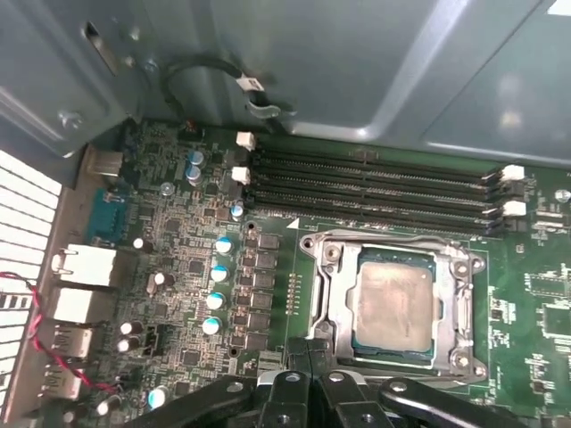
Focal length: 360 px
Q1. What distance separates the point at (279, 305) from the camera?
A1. approx. 18.6cm

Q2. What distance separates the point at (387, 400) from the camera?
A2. approx. 10.2cm

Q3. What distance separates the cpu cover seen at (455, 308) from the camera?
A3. approx. 18.3cm

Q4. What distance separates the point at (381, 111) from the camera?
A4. approx. 18.1cm

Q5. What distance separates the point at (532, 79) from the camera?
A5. approx. 14.3cm

